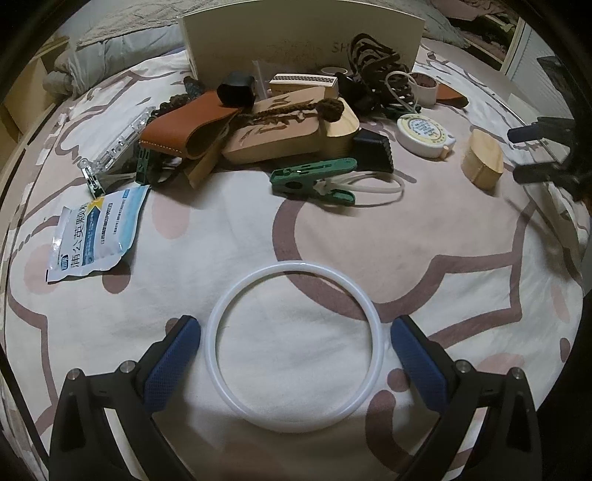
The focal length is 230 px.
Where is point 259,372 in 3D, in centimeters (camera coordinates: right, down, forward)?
(-1.5, 5.2, 8.9)

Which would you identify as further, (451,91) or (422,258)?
(451,91)

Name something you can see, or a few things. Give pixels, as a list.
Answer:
- beige board (303, 41)
- blue-white sachet (96, 233)
- white plastic ring (374, 318)

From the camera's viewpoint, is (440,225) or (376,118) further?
(376,118)

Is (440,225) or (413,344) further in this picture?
(440,225)

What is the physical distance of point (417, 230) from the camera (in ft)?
0.403

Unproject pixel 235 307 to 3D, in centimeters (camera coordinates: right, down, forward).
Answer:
(-2.8, 2.5, 10.3)

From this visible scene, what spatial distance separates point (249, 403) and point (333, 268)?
0.076 m

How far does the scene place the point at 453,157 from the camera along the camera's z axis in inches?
6.16

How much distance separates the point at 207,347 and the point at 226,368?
1.3 cm

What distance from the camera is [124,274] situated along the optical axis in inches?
4.18

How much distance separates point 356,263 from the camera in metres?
0.114

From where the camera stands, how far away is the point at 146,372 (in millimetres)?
60

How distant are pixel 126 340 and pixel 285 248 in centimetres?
10.0

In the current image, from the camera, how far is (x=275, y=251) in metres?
0.117

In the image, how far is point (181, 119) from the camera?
113mm

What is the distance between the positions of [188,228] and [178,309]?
0.158 feet

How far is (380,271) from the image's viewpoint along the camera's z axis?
0.367 ft
